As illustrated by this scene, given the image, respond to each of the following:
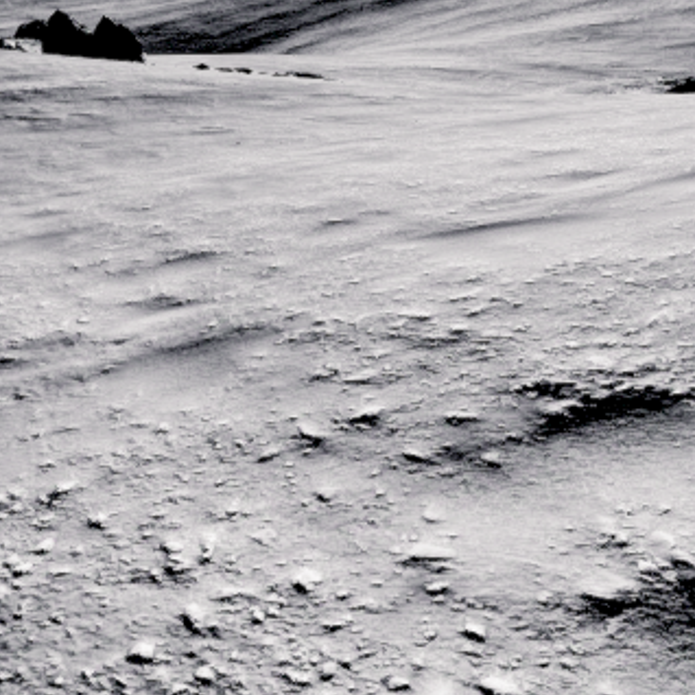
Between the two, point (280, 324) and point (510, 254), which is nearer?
point (280, 324)

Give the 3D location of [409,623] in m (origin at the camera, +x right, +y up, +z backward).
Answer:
(0.17, -0.75, -1.87)

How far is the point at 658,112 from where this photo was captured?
9.77 meters

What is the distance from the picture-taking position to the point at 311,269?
542cm

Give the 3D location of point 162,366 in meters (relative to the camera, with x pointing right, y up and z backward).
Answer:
(-1.06, -0.11, -3.92)

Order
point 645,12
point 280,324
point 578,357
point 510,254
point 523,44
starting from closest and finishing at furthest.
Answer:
point 578,357 → point 280,324 → point 510,254 → point 523,44 → point 645,12

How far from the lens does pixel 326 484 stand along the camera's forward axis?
256cm

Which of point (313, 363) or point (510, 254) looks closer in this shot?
point (313, 363)

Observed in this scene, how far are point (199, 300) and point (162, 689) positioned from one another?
3.70m

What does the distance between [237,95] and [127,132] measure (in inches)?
197

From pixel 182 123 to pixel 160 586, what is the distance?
562 inches

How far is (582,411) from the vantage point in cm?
278

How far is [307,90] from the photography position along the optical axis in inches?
772

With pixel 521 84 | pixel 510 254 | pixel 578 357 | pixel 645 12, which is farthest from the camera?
pixel 645 12

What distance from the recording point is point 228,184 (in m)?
8.53

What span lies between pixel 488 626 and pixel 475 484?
2.16 ft

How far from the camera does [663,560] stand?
200 cm

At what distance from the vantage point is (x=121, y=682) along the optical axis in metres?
1.71

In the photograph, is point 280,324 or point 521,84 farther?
point 521,84

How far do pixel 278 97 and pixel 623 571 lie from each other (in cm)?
1768

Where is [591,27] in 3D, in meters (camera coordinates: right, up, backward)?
(23.77, 31.81, -84.94)

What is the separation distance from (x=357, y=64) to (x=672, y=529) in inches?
2410

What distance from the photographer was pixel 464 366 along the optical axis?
10.8 feet
